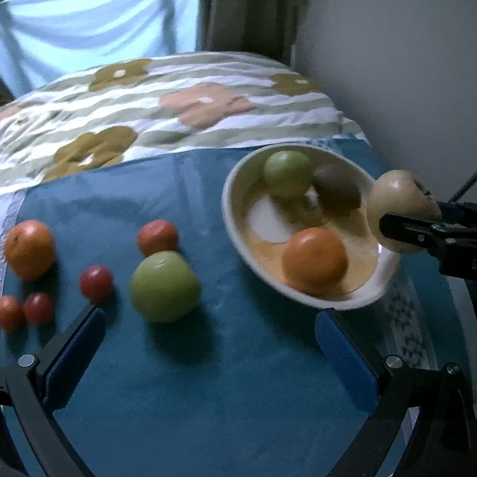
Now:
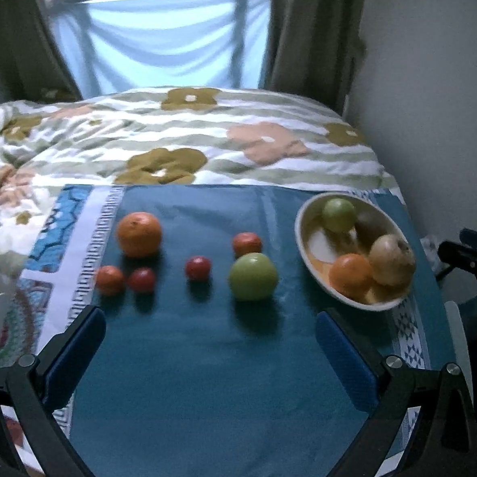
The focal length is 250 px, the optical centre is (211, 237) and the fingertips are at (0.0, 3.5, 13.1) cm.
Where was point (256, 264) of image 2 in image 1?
[163, 270]
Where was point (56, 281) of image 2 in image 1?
out of view
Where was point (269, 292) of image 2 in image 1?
[193, 304]
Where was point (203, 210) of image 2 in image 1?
[107, 199]
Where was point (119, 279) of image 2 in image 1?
[14, 311]
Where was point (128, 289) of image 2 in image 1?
[29, 321]
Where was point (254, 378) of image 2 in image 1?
[192, 423]
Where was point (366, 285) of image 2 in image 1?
[337, 271]
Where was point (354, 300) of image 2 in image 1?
[318, 297]
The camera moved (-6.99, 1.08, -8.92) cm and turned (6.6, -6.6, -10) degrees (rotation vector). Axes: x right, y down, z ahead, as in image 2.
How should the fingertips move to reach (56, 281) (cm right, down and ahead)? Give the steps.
In image 1: out of view, so can't triangulate
Depth ≈ 28.9 cm
Right of the camera ≈ -21.2 cm
Down from the camera ≈ 6.1 cm
Offset = (right, down, depth) - fingertips = (-21.2, 6.1, 28.9) - (0.0, 3.5, 13.1) = (-21.2, 2.6, 15.8) cm
Between the fingers? no
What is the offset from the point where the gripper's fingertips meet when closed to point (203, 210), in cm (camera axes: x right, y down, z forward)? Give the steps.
In image 1: (107, 199)
Lens distortion: too large to triangulate
Depth ≈ 37.5 cm
Right of the camera = (x - centre x) · depth / focal length = (203 - 211) · 37.5 / 250 = -1.2 cm
Down from the camera = (y - centre y) · depth / focal length = (210 - 237) · 37.5 / 250 = -4.0 cm
Offset = (right, down, depth) - fingertips = (-1.2, -4.0, 37.5) - (0.0, 3.5, 13.1) = (-1.2, -7.5, 24.4) cm
Between the fingers? no
